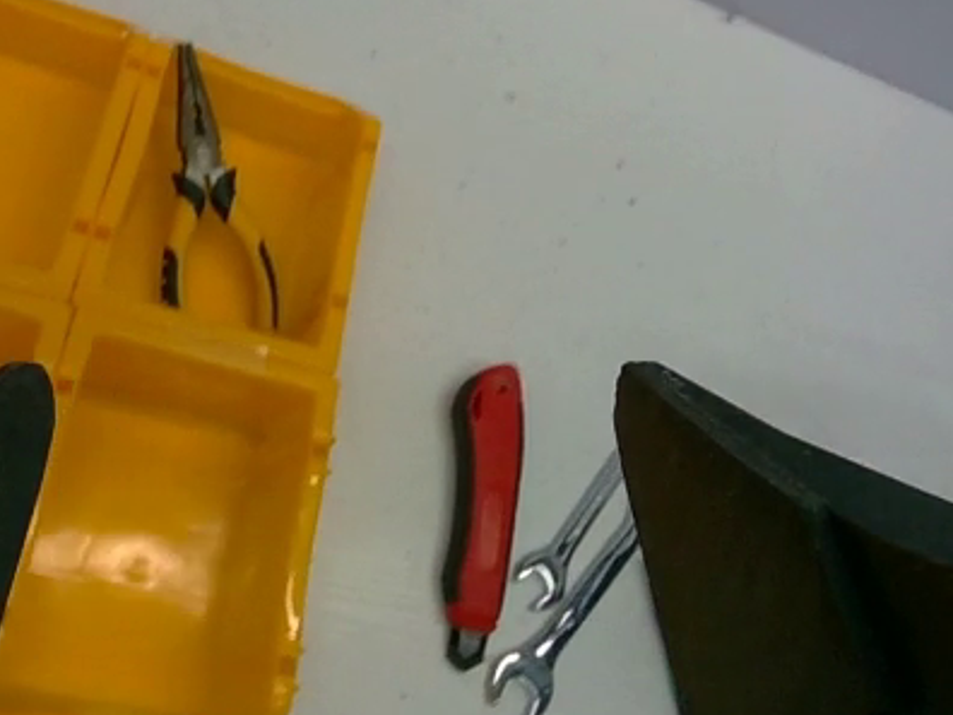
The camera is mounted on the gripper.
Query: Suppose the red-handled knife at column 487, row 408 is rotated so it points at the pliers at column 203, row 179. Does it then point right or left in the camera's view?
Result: Left.
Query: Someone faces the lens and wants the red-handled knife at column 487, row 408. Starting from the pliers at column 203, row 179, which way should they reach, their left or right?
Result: Left.
